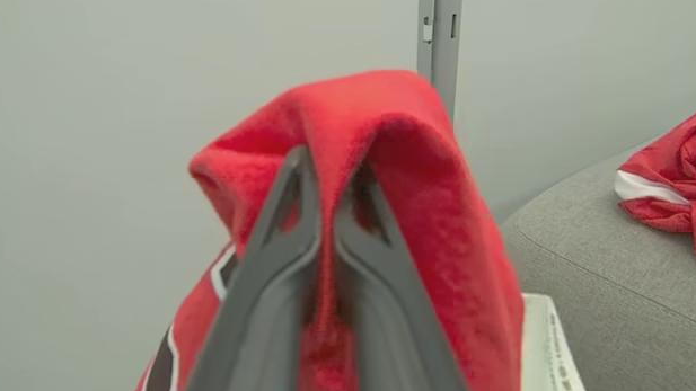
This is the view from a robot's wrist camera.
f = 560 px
Report the depth difference of the spot at pixel [662, 33] with respect to the spot at pixel [369, 122]. No need to be exact.
Close to 39 inches.
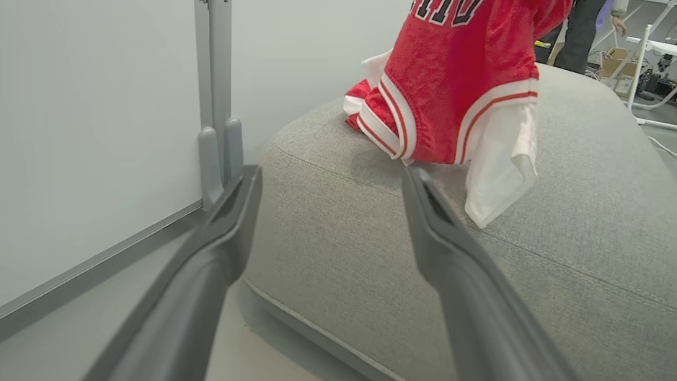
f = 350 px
Report the depth difference of the grey post seen at [218, 53] with respect to the spot at pixel [472, 345]. No need to be exact.
Close to 22 inches.
